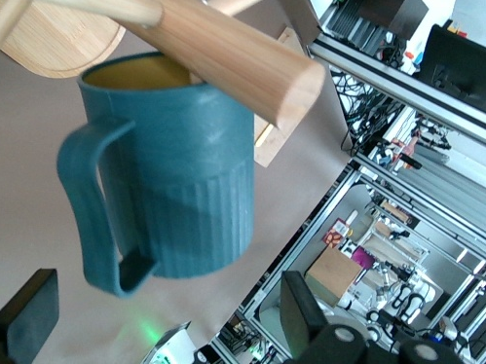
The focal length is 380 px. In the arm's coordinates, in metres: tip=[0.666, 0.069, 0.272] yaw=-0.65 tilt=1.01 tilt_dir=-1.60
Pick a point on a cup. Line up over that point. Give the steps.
Cup: at (173, 179)
Where the gripper would land: (132, 235)
Gap right in the image ≈ 0.022 m
Gap up in the image ≈ 0.033 m
Image right, in the arm's axes = (cos(yaw), sin(yaw)) = (cos(-0.65), sin(-0.65)) = (0.796, -0.605)
Image up, in the arm's axes = (-sin(yaw), cos(yaw)) = (0.605, 0.796)
Move = gap right × image right + gap up × image up = 0.022 × (0.796, -0.605) + 0.033 × (0.605, 0.796) = (0.037, 0.013) m
Target = tip + move = (0.666, 0.069) + (0.037, 0.013) = (0.703, 0.082) m
Length of the move = √(0.037² + 0.013²) = 0.039 m
Lined up before moving (within 0.02 m)? 0.039 ≥ 0.02, so no
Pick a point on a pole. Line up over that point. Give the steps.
Pole: at (173, 22)
Where the gripper would land: (132, 235)
Gap right in the image ≈ 0.042 m
Gap up in the image ≈ 0.091 m
Image right, in the arm's axes = (cos(yaw), sin(yaw)) = (cos(-0.65), sin(-0.65)) = (0.796, -0.605)
Image up, in the arm's axes = (-sin(yaw), cos(yaw)) = (0.605, 0.796)
Move = gap right × image right + gap up × image up = 0.042 × (0.796, -0.605) + 0.091 × (0.605, 0.796) = (0.088, 0.047) m
Target = tip + move = (0.666, 0.069) + (0.088, 0.047) = (0.754, 0.116) m
Length of the move = √(0.088² + 0.047²) = 0.100 m
Lined up before moving (within 0.02 m)? 0.100 ≥ 0.02, so no
